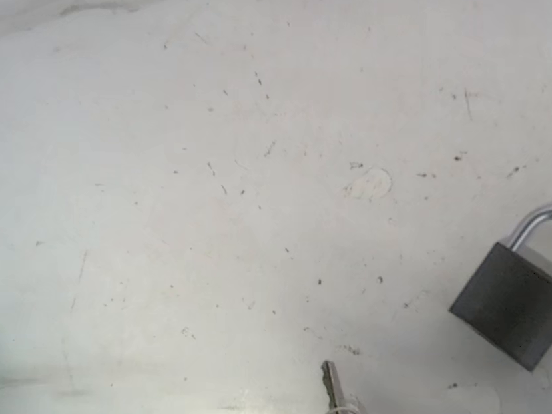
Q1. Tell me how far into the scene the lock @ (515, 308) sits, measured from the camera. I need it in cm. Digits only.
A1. 14.0

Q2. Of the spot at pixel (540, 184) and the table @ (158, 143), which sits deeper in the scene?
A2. table @ (158, 143)

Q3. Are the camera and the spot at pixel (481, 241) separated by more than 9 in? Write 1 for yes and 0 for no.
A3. 0

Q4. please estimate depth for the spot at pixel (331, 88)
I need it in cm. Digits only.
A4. 19.3

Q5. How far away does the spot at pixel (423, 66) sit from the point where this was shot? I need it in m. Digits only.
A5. 0.181

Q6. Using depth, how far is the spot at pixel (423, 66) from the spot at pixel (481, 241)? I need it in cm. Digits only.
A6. 7.0

